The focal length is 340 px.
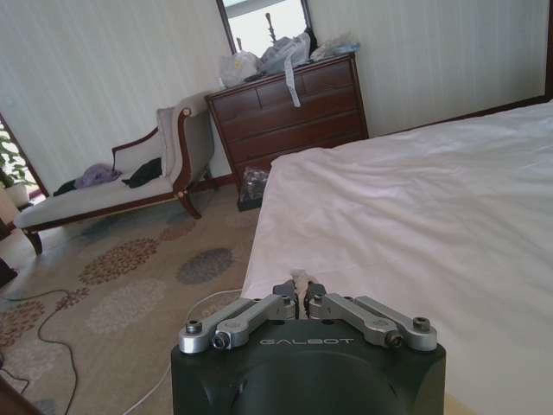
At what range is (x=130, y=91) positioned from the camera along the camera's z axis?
3.164m

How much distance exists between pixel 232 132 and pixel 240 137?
80 mm

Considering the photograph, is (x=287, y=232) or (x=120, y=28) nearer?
(x=287, y=232)

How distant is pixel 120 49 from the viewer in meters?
3.017

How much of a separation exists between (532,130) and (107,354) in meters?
1.865

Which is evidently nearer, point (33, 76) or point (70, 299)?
point (70, 299)

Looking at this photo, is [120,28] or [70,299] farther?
[120,28]

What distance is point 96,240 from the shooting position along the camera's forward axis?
2975mm

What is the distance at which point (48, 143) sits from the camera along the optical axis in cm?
342.1

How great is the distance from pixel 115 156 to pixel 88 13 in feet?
4.103

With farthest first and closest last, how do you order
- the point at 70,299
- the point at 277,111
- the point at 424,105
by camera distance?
the point at 424,105, the point at 277,111, the point at 70,299

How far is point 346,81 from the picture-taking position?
255.2 centimetres

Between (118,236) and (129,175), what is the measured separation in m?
0.570

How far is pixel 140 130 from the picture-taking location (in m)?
3.315

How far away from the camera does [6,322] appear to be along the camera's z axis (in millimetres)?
2100

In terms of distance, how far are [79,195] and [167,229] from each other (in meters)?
0.906

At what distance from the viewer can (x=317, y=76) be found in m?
2.546

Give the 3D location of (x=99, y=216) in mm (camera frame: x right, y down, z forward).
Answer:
(-1522, 40, 2891)

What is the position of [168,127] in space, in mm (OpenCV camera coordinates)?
(-832, -638, 2569)

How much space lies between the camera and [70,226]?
356.3 cm

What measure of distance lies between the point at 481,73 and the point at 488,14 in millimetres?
443

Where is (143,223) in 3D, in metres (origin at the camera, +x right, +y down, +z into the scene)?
(-1.219, 0.105, 3.065)

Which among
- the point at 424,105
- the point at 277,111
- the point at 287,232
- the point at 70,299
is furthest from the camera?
the point at 424,105
